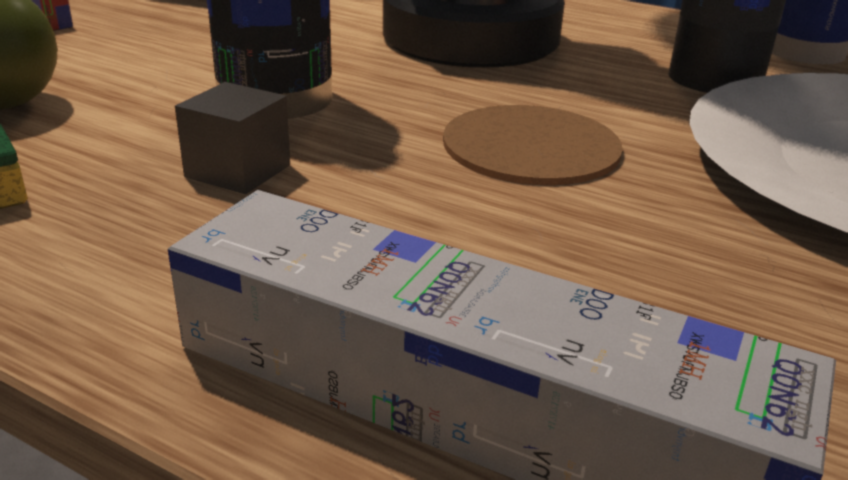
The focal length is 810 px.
Prompt: I want the one farther from the camera, the box at pixel (494, 353) or the coaster at pixel (532, 145). Answer in a sentence.
Response: It's the coaster.

Prompt: Compared with the cube at pixel (233, 136), is the surface at (442, 409) farther from the camera?
Response: nope

Prompt: For this image, is the surface at (18, 238) less than 10 centimeters away from the camera?
Response: nope

